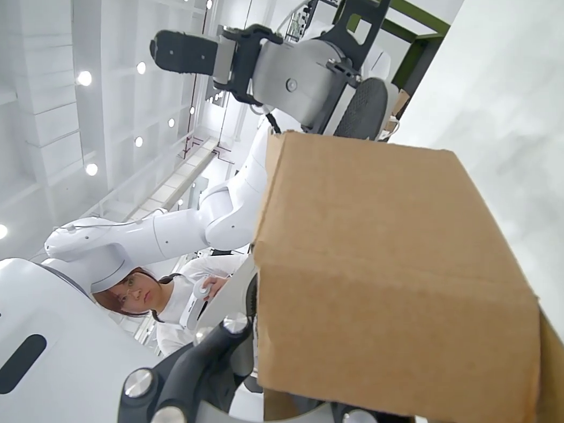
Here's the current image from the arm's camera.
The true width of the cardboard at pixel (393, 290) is 2.6 in.
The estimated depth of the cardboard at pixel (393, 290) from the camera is 2.3 in.
